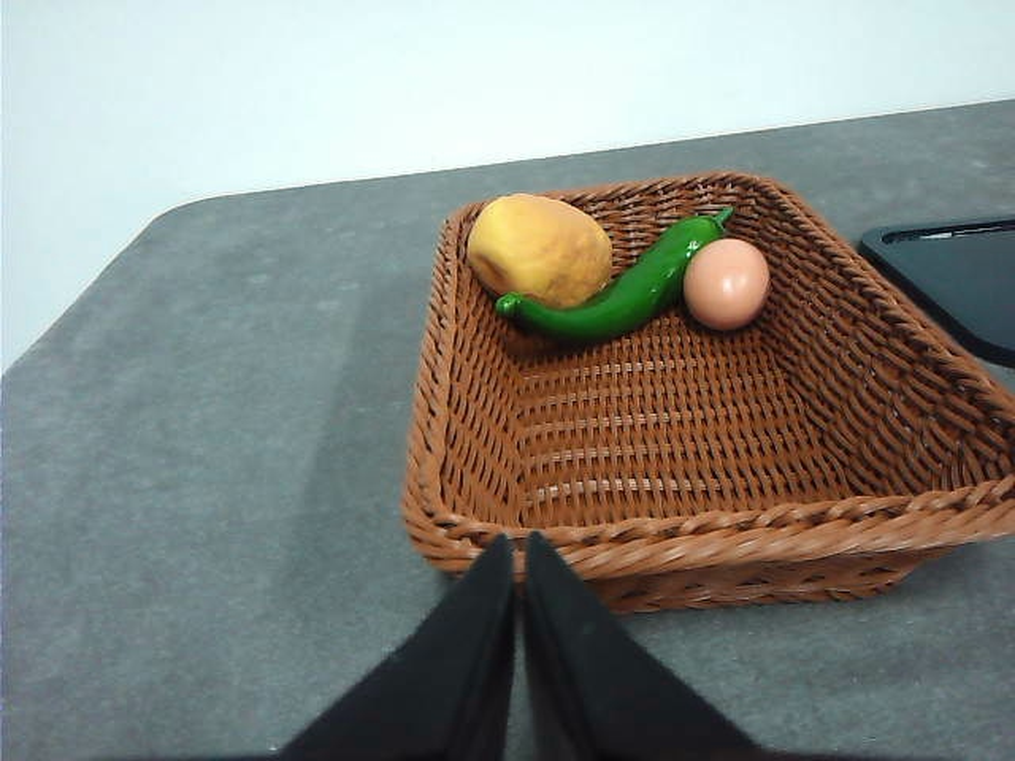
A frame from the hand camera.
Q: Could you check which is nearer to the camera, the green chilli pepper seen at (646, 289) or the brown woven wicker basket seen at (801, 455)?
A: The brown woven wicker basket is in front.
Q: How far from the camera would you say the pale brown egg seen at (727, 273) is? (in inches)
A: Roughly 14.3 inches.
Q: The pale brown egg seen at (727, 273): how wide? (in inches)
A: Close to 1.6 inches.
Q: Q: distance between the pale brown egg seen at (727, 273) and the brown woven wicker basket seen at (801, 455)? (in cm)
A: Straight line: 10.7 centimeters.
